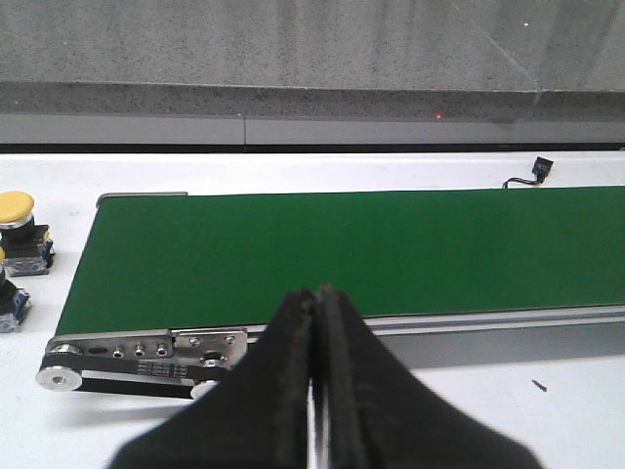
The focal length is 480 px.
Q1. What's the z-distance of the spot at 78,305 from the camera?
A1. ~342 millimeters.

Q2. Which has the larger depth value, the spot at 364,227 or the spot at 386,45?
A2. The spot at 386,45.

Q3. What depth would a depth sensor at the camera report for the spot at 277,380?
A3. ~75 millimeters.

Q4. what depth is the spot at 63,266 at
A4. ~461 millimeters.

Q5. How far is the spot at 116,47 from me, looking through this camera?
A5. ~618 millimeters.

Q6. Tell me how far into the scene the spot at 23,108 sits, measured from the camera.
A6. ~555 millimeters.

